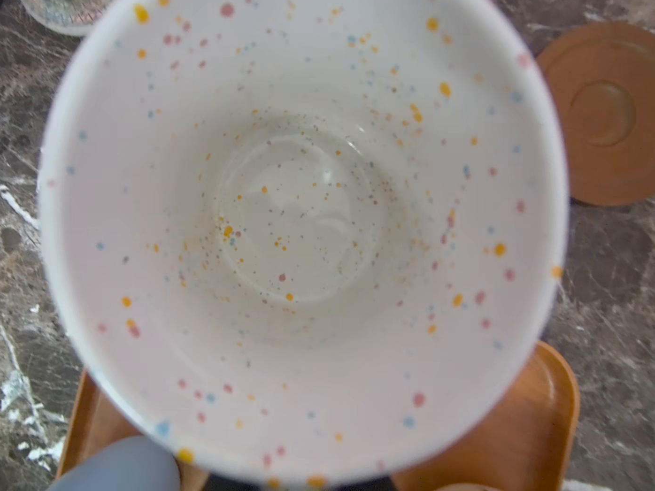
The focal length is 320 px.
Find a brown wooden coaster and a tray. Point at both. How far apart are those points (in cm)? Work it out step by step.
Brown wooden coaster: pixel (618, 77), depth ≈ 20.1 cm
Tray: pixel (512, 454), depth ≈ 20.3 cm
Difference across the image ≈ 23.6 cm
Depth difference = 20.3 − 20.1 = 0.2 cm
Straight-line distance = √(difference across the image² + depth difference²) = √(23.6² + 0.2²) = 23.6 cm
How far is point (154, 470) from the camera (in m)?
0.20
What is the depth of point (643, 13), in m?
0.21
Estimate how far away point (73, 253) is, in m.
0.06
